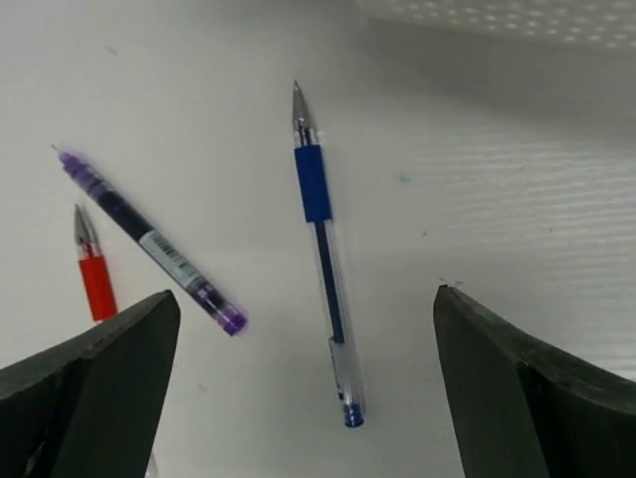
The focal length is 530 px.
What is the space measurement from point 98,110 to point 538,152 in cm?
18.8

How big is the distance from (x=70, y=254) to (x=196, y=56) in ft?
0.375

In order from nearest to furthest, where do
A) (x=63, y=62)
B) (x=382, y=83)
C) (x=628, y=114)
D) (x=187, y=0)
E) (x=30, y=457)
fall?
(x=30, y=457) → (x=628, y=114) → (x=382, y=83) → (x=187, y=0) → (x=63, y=62)

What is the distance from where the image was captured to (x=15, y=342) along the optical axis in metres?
0.275

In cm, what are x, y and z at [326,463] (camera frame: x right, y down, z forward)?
(0.4, 9.6, 22.6)

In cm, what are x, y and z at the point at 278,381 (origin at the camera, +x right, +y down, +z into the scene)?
(-1.7, 6.1, 22.8)

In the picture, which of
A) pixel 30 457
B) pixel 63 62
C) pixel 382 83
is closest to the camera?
pixel 30 457

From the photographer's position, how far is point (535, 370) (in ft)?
0.284

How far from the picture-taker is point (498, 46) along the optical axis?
0.182 m

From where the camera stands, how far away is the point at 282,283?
0.221m

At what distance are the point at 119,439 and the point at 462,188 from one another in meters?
0.139

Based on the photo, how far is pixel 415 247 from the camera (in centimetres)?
20.1

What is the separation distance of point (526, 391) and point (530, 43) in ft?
0.454

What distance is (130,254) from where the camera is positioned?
24.4 centimetres

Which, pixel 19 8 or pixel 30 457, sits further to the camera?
pixel 19 8

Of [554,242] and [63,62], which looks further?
[63,62]

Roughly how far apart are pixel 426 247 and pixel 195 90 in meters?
0.116

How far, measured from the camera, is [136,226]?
233mm

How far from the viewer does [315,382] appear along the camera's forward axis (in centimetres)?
22.2

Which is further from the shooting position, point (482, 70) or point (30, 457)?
point (482, 70)

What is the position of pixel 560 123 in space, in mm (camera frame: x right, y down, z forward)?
(84, -40, 179)

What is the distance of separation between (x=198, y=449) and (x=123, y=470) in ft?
0.481

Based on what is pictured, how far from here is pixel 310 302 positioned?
218 millimetres
